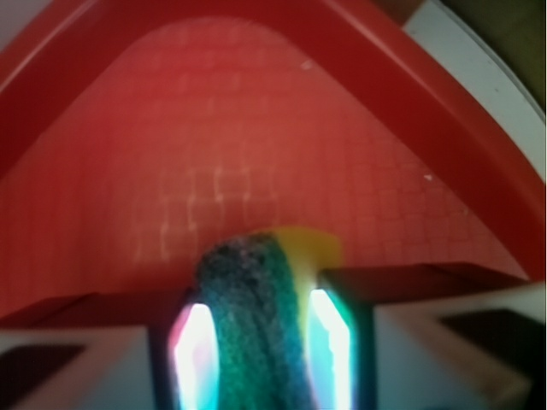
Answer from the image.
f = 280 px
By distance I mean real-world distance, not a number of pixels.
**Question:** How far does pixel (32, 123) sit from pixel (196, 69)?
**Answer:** 50 millimetres

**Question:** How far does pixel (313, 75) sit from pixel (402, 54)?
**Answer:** 26 millimetres

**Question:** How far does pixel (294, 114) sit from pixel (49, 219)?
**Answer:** 79 millimetres

